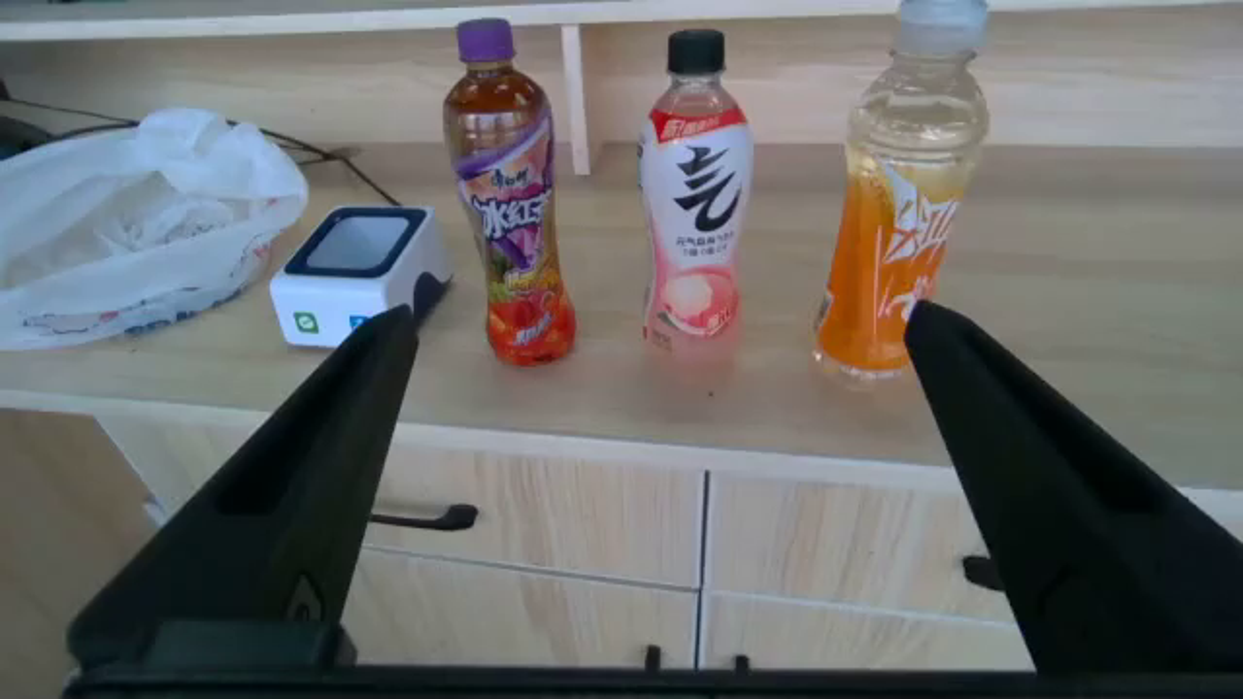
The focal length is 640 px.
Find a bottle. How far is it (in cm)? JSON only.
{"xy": [498, 115], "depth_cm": 33.2}
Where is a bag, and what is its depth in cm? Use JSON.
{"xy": [148, 206], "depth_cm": 66.2}
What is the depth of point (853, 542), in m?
0.420
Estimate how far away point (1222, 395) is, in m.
0.403
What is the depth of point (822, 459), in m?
0.374
